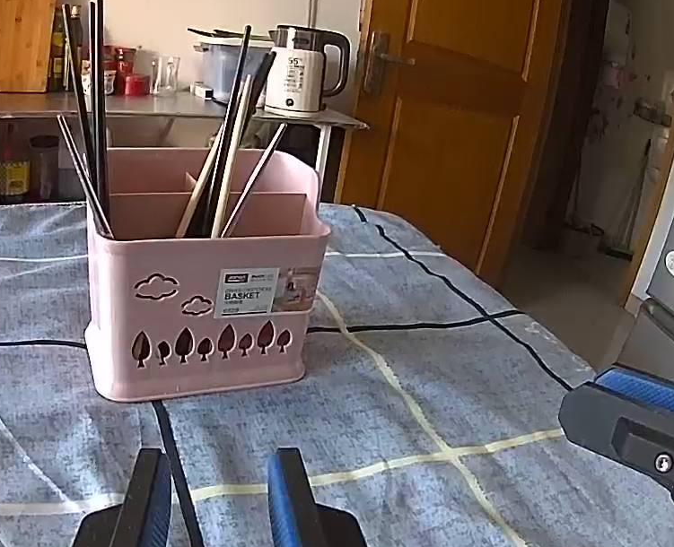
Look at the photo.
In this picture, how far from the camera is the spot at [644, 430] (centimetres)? Maybe 13.5 cm.
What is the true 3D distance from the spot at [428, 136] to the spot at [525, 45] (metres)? ~0.517 m
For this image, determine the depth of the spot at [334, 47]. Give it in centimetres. About 137.6 cm from the camera.
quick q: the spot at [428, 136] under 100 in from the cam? yes
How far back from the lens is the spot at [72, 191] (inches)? It's 58.9 in away.
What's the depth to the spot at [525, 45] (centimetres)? It's 172.4 cm away.
